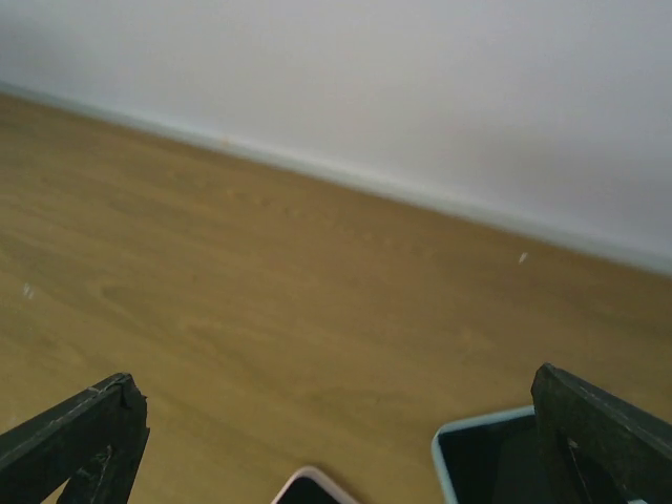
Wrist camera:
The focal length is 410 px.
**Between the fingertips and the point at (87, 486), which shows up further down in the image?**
The point at (87, 486).

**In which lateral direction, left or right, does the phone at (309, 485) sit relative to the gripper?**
Left.

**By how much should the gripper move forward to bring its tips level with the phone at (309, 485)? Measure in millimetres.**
Approx. 121 millimetres.

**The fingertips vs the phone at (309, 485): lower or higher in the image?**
Higher.

